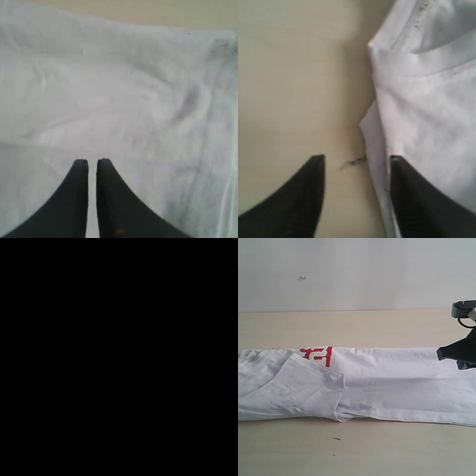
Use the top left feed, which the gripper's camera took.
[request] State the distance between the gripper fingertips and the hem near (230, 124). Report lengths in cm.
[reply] roughly 12.1 centimetres
